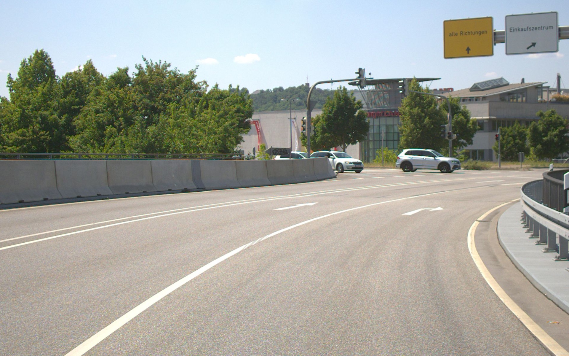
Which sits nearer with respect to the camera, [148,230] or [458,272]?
[458,272]

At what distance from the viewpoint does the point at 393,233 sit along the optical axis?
20758 millimetres

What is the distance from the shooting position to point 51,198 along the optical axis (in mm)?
27989

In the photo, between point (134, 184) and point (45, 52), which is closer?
point (134, 184)

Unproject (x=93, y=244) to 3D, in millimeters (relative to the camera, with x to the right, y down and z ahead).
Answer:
(-3170, 1174, 17025)

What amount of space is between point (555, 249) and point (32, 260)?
8.20 meters

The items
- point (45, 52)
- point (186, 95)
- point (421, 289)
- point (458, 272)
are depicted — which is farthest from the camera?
point (45, 52)

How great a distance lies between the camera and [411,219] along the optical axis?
82.8ft

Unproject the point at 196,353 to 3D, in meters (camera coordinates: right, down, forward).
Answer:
(-0.68, 1.41, 8.03)

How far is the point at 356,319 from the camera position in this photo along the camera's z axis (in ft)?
32.5

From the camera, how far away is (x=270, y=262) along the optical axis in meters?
15.0

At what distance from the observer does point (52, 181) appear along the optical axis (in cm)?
2839

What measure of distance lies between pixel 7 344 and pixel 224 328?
1.97 metres

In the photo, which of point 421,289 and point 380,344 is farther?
point 421,289

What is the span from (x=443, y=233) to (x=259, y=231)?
383cm

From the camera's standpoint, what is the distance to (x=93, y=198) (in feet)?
99.8

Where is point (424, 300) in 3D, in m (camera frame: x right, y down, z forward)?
(1.58, 1.39, 11.28)

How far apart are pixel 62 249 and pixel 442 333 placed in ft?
27.3

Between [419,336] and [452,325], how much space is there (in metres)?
0.75

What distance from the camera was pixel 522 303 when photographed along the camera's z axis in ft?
37.0

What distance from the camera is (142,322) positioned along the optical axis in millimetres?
9455

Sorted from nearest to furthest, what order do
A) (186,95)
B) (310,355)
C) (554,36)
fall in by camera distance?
(310,355), (554,36), (186,95)

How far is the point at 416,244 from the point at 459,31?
36030 millimetres
